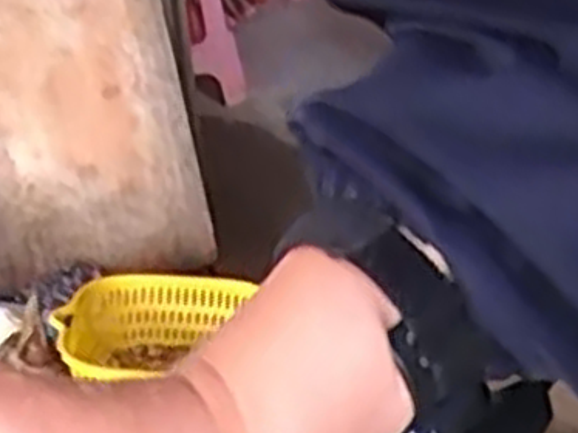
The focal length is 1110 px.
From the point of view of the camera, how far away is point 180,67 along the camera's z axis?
1227 mm

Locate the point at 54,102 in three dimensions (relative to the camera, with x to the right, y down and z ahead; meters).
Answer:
(-0.248, -0.120, 1.170)

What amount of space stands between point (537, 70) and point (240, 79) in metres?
2.129

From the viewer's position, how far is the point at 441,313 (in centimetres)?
32.3

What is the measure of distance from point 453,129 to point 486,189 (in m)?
0.020

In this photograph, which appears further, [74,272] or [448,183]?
[74,272]

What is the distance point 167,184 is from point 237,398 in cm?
93.9

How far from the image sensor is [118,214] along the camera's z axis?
1.208 meters

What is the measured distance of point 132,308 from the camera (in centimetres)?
106.8

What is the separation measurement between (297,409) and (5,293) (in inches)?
36.30

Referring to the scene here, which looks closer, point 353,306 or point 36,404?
point 36,404

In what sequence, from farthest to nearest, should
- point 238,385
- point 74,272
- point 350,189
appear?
point 74,272, point 350,189, point 238,385

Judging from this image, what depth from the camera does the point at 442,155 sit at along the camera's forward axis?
31.8 centimetres

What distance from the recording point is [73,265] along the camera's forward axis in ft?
3.785

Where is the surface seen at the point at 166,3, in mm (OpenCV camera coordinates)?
(-134, -232, 1204)

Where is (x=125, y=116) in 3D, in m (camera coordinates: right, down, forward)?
(-0.176, -0.108, 1.195)

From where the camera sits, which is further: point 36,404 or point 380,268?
point 380,268

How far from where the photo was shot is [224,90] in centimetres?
239.1

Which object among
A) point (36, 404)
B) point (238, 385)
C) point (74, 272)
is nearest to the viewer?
point (36, 404)

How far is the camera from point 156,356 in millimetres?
1050

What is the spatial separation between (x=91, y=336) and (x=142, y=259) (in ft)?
0.675

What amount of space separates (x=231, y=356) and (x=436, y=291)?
0.064m

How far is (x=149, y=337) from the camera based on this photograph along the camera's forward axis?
3.477 ft
